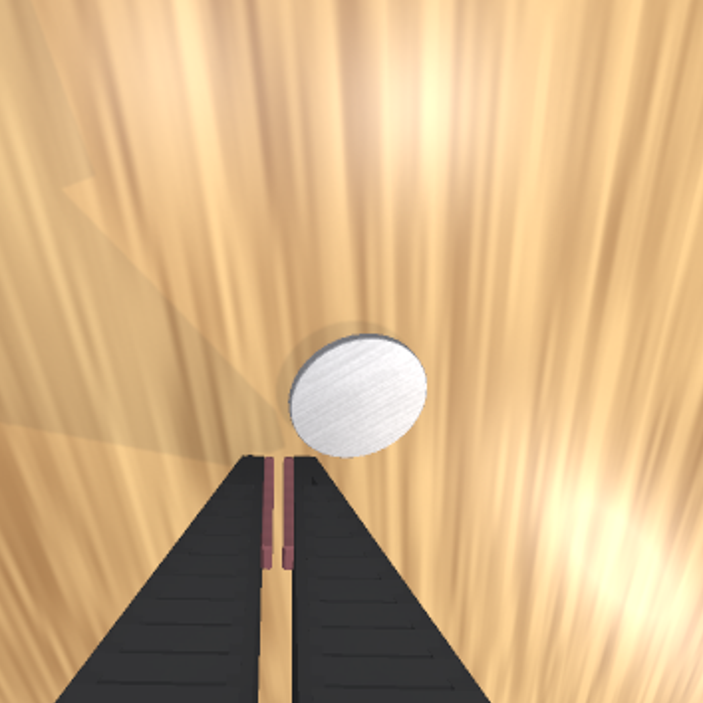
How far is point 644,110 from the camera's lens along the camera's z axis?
0.325 feet

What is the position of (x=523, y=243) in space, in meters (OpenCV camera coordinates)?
(0.028, -0.018, 0.104)

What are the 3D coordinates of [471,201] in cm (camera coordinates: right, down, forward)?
(1.8, -2.4, 9.8)

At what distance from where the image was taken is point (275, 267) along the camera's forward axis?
0.093m

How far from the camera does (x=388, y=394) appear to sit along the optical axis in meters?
0.109

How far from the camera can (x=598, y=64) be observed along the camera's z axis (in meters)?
0.093

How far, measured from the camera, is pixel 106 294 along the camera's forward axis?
87mm

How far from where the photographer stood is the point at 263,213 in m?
0.089

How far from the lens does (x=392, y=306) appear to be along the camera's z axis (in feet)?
0.338

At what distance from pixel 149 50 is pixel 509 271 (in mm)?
66

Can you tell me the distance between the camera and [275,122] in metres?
0.083
